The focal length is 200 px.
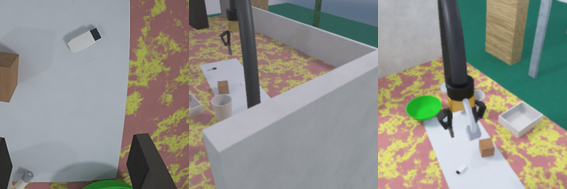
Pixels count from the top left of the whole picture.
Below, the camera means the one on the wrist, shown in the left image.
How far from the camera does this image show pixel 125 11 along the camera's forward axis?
9.34 inches

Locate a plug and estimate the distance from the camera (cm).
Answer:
(83, 40), 24.2 cm

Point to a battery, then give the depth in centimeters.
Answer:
(23, 181), 35.7 centimeters

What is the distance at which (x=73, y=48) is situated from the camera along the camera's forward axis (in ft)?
0.809

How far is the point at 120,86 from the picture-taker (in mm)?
291

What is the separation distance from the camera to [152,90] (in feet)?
0.993

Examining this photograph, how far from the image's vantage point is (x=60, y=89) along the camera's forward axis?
28.2cm

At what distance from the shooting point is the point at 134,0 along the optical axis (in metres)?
0.232

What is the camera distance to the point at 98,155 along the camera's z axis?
0.360 metres

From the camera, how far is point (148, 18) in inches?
9.67

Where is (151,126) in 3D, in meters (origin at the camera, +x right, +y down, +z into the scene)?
(0.099, 0.055, 0.339)

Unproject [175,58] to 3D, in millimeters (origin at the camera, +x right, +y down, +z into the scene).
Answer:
(122, -51, 279)
